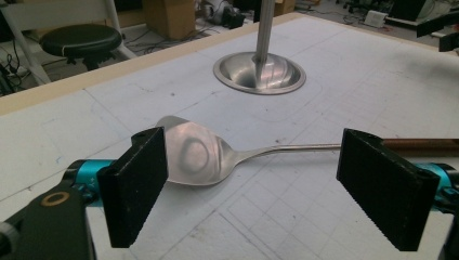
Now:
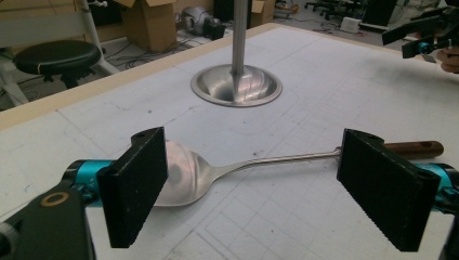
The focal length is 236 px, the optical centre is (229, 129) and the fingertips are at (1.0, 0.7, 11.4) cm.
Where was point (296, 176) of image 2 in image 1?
[318, 164]
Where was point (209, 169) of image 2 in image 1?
[232, 153]
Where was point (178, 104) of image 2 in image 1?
[200, 88]
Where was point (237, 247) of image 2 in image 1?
[259, 229]
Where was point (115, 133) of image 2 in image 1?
[139, 113]
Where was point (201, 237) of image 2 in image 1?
[224, 217]
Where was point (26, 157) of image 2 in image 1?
[57, 131]
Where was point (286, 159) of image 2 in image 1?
[308, 148]
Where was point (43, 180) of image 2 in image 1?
[73, 153]
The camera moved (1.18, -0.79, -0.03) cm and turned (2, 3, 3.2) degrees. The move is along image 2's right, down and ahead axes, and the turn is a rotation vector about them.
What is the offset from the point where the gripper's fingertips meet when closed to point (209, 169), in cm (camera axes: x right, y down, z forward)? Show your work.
In image 1: (232, 153)
Lens distortion: small
Without the rotation = (232, 153) rotated by (-2, -3, -3.2) degrees = (221, 162)
Parallax in x = 221 − 209 = 12 px
Pixels from centre = 221 − 229 = -8 px
Depth = (focal length × move right − pixels from centre × move ahead) ÷ parallax = (236 × 1.18 − (-8) × (-0.03)) ÷ 12 = (278.48 − 0.24) ÷ 12 = 278.24 ÷ 12 = 23.2 cm
Right of the camera = (x − centre x) × depth ÷ focal length = (209 − 229) × 23.2 ÷ 236 = -2.0 cm
Down from the camera = (y − centre y) × depth ÷ focal length = (169 − 129) × 23.2 ÷ 236 = 3.9 cm
Offset = (right, down, depth) − fingertips = (-2.0, 3.9, 23.2) − (1.0, 0.7, 11.4) = (-3.0, 3.2, 11.8) cm
Is that point where the fingertips would close? no
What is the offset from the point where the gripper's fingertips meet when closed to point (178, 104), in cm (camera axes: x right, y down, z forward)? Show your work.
In image 1: (200, 88)
Lens distortion: small
Without the rotation = (200, 88) rotated by (-2, -3, -3.2) degrees = (186, 98)
Parallax in x = 186 − 178 = 8 px, too small to triangulate
Depth ≈ 33.1 cm
Right of the camera ≈ -7.3 cm
Down from the camera ≈ -3.6 cm
Offset = (right, down, depth) − fingertips = (-7.3, -3.6, 33.1) − (1.0, 0.7, 11.4) = (-8.3, -4.3, 21.7) cm
Is that point where the fingertips would close? no
